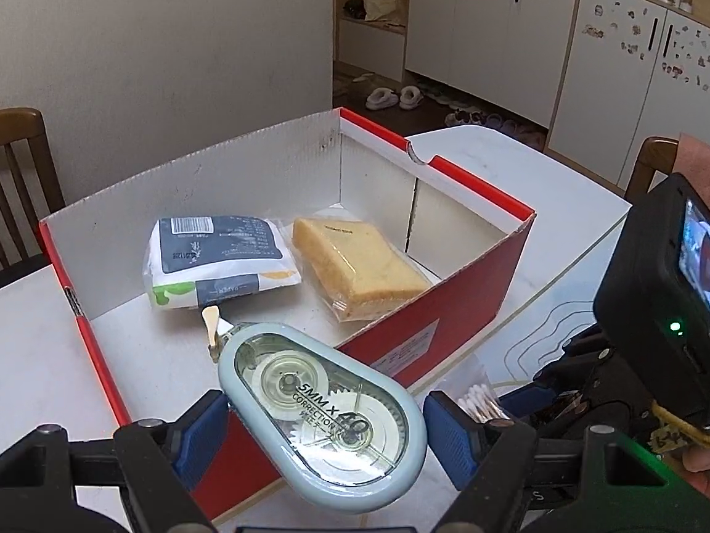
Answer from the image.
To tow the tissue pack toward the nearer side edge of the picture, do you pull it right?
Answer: No.
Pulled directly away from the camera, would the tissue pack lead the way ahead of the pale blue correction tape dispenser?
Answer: Yes.
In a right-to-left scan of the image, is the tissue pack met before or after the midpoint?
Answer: After.
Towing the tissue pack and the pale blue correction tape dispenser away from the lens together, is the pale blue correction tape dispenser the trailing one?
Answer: Yes.
